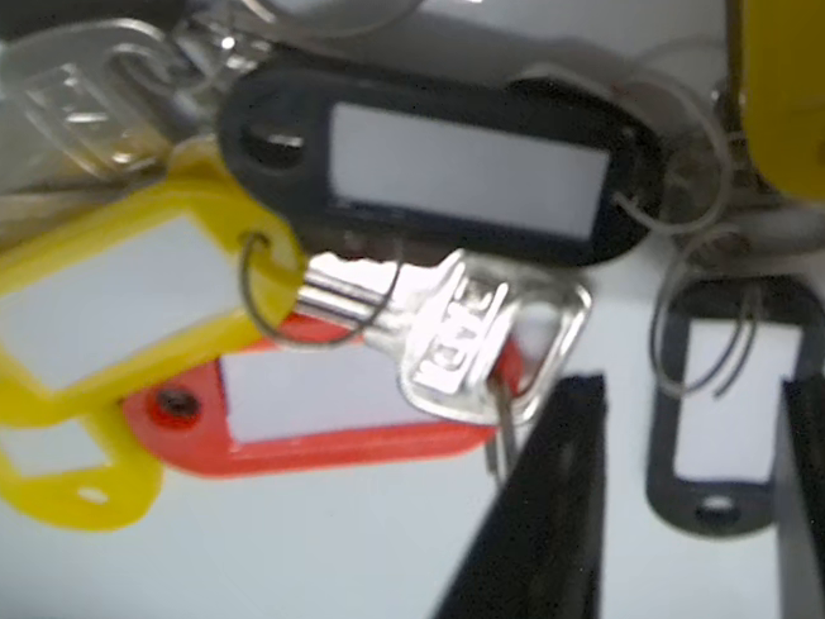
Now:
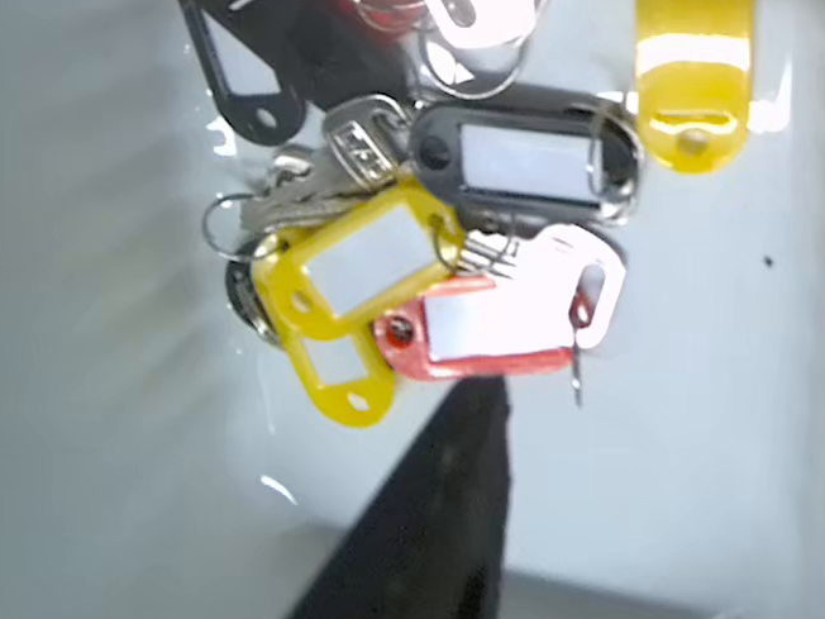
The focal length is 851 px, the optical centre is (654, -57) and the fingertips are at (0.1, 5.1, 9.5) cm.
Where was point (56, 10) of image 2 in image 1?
out of view
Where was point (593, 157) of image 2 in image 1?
[588, 175]
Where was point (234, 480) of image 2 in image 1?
out of view
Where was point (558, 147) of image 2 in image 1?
[522, 154]
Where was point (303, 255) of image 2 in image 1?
out of view
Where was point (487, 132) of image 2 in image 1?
[383, 119]
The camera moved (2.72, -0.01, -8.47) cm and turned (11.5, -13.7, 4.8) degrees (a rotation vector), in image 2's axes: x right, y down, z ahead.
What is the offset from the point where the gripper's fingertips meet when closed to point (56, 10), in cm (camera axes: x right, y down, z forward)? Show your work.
In image 1: out of view, so can't triangulate
Depth ≈ 16.3 cm
Right of the camera = (x − centre x) × depth / focal length = (56 − 654) × 16.3 / 851 = -11.5 cm
Down from the camera = (y − centre y) × depth / focal length = (10 − (-57)) × 16.3 / 851 = 1.3 cm
Offset = (right, down, depth) − fingertips = (-11.5, 1.3, 16.3) − (0.1, 5.1, 9.5) = (-11.6, -3.8, 6.8) cm
If I closed now, would that point be between the fingertips? no
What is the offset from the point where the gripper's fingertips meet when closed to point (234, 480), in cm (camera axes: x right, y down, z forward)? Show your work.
In image 1: out of view, so can't triangulate
Depth ≈ 21.3 cm
Right of the camera ≈ -10.6 cm
Down from the camera ≈ 12.6 cm
Offset = (right, down, depth) − fingertips = (-10.6, 12.6, 21.3) − (0.1, 5.1, 9.5) = (-10.7, 7.5, 11.8) cm
If I closed now, would that point be between the fingertips? no
